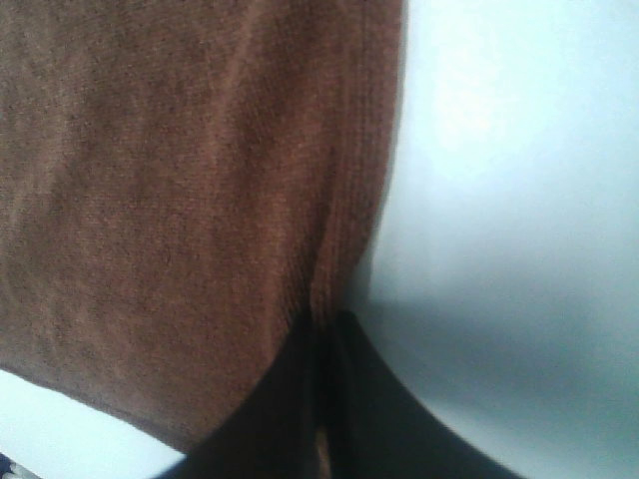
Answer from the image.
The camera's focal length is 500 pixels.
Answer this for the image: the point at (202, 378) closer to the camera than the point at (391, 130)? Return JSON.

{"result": false}

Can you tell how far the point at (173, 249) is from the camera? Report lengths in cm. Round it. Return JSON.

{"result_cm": 15}

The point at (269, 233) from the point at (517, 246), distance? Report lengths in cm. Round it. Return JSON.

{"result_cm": 6}

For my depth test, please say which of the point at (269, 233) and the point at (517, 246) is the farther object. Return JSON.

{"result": "point at (269, 233)"}

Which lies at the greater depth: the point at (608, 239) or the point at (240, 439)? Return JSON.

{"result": "point at (608, 239)"}

